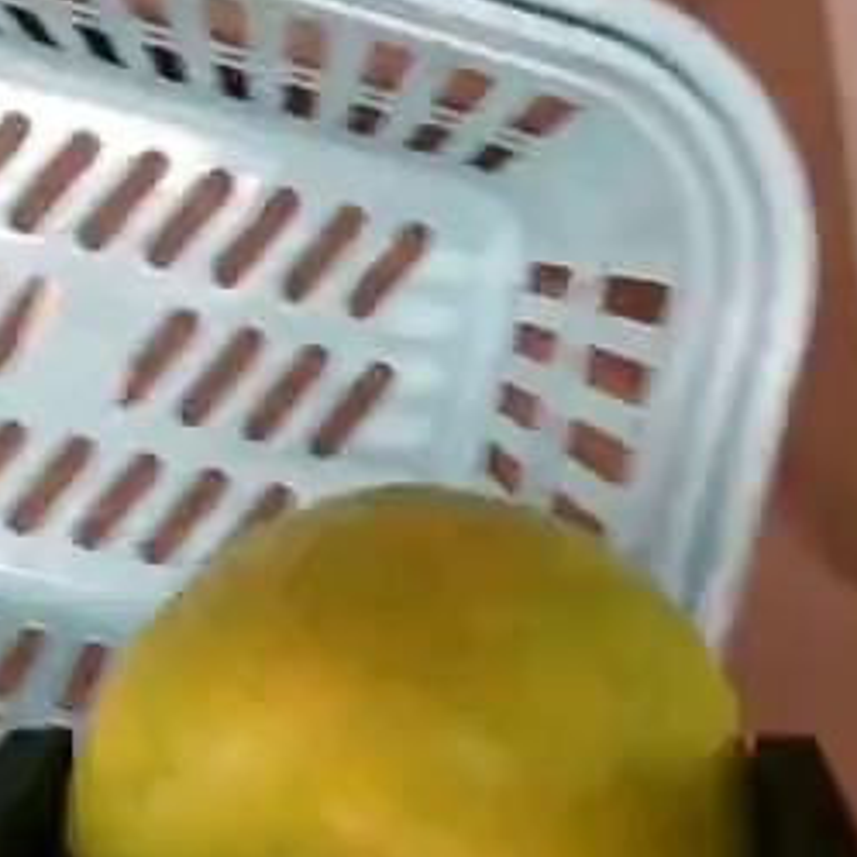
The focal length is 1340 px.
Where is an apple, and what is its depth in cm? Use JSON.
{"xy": [404, 831], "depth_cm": 12.3}
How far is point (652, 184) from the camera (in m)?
0.274
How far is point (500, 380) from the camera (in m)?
0.383
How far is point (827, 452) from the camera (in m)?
0.471
